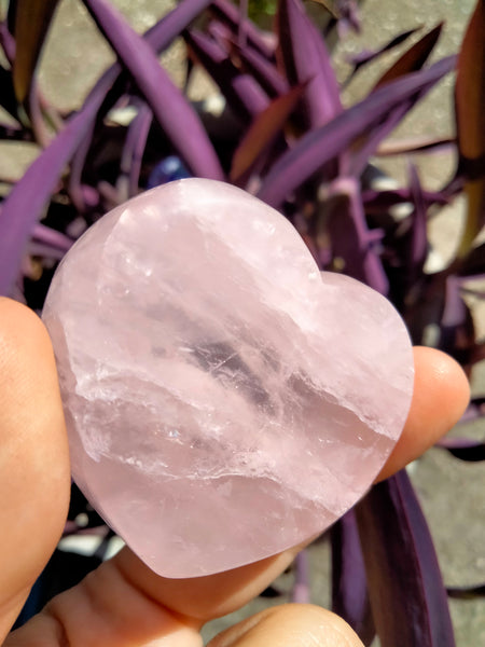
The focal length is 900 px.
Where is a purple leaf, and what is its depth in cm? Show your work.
Pixel: (345, 131)
Opposite edges: (259, 195), (453, 57)
Apparent span = sqrt((453 - 259)**2 + (195 - 57)**2) = 238 px
Real span ~ 8.0 cm
Distance = focal length * real span / apparent span = 900 * 8.0 / 238 = 30.3 cm
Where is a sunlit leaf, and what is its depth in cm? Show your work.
Pixel: (264, 131)
Opposite edges: (231, 179), (299, 85)
Apparent span = sqrt((299 - 231)**2 + (179 - 85)**2) = 116 px
Real span ~ 4.0 cm
Distance = focal length * real span / apparent span = 900 * 4.0 / 116 = 31.0 cm
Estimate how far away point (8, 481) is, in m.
0.23
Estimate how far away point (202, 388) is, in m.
0.25
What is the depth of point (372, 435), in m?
0.26
